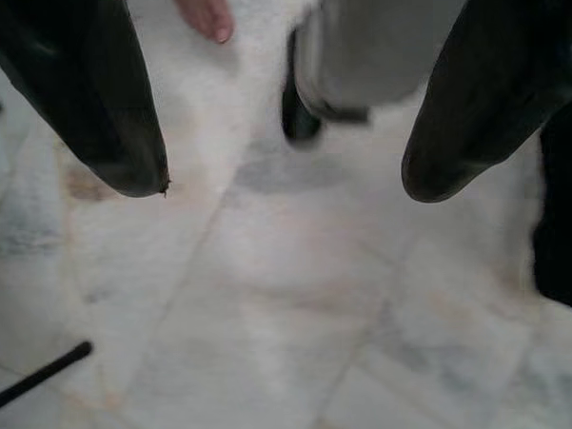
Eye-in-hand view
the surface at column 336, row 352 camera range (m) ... 0.627
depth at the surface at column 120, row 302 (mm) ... 614
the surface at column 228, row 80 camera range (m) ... 0.578
